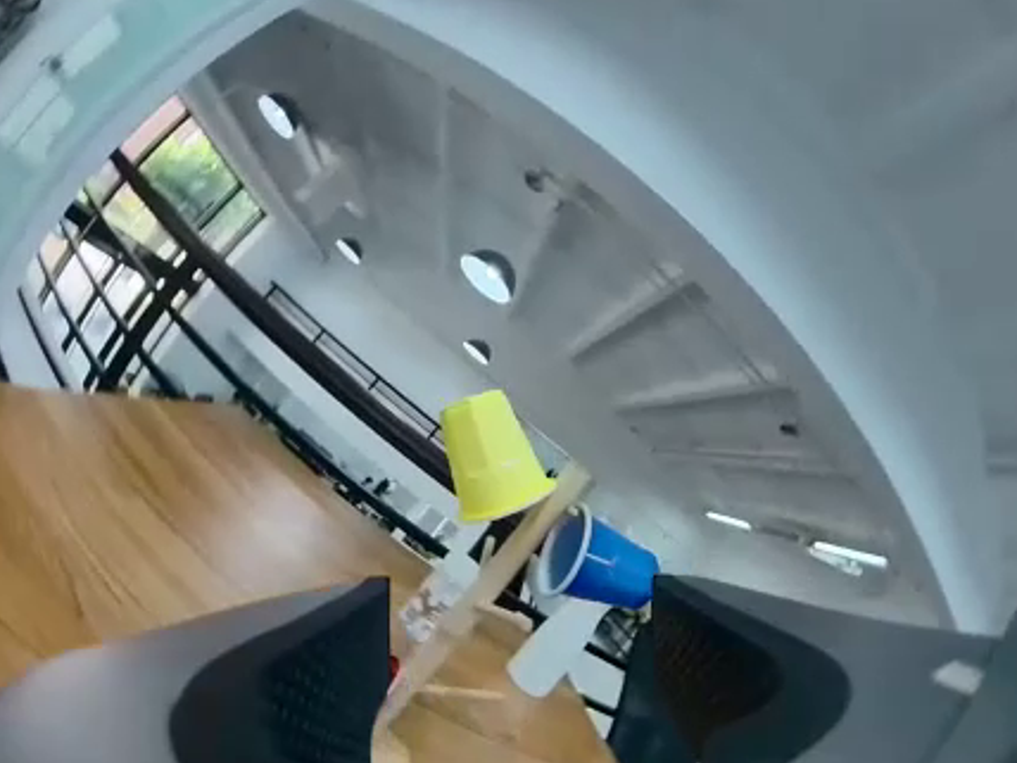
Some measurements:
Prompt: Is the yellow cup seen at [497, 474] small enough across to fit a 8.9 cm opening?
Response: yes

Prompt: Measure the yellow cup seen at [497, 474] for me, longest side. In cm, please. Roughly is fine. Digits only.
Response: 8

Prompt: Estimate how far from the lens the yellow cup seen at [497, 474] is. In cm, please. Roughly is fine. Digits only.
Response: 22

